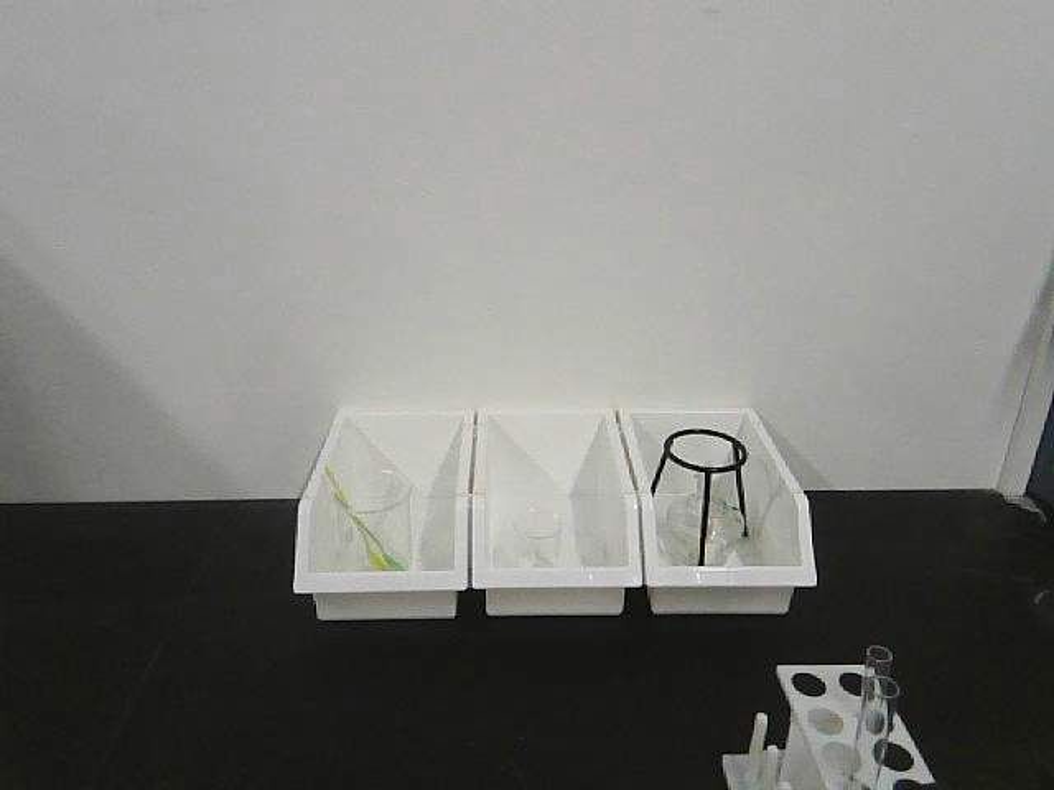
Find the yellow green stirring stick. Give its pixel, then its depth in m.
(381, 560), 0.826 m
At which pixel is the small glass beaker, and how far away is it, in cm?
(537, 532), 88.0 cm
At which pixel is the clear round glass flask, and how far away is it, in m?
(723, 532), 0.885 m
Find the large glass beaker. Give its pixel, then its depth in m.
(368, 507), 0.932 m
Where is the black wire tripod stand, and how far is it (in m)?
(667, 455), 0.917 m
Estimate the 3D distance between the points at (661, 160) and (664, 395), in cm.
25.7
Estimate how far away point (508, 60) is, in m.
0.77
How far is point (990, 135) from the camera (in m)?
0.81
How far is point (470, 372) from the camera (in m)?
0.90
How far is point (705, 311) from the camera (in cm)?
87.0
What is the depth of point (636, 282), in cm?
85.5
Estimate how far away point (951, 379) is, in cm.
91.2
